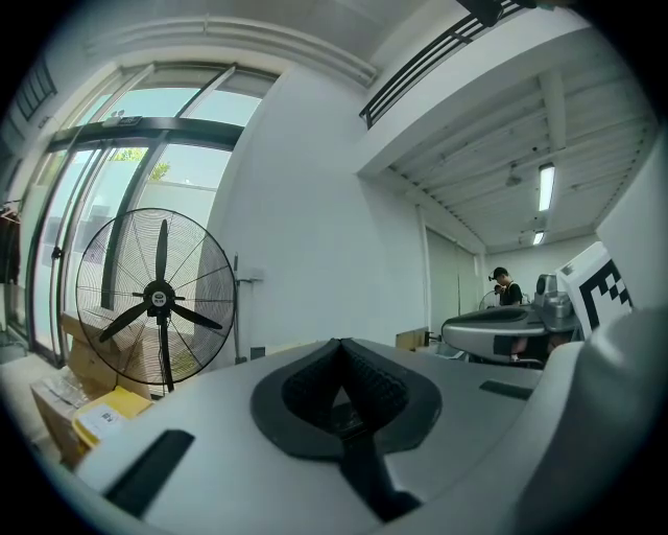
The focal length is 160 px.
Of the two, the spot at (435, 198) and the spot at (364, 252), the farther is the spot at (435, 198).
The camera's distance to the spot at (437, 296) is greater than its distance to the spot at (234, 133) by 4.0 feet.
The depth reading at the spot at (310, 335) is 3.5 feet.
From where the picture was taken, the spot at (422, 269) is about 6.2 feet away.
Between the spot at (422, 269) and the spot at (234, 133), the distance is 8.6 feet.
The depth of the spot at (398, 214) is 5.8 feet.
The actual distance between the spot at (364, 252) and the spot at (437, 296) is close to 5.9 feet.
